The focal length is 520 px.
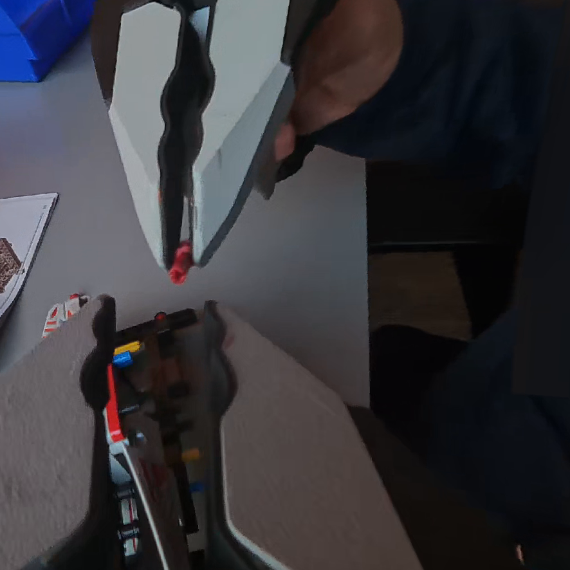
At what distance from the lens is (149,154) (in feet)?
0.55

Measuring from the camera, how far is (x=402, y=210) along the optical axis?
443 mm

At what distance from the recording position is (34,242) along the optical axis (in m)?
0.36

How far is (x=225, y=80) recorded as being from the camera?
170 mm

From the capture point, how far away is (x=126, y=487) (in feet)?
0.61

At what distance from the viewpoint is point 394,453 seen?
8.8cm

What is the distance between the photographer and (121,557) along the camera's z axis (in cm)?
17.5

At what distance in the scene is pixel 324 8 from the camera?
0.597 ft

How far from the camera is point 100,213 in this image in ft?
1.24
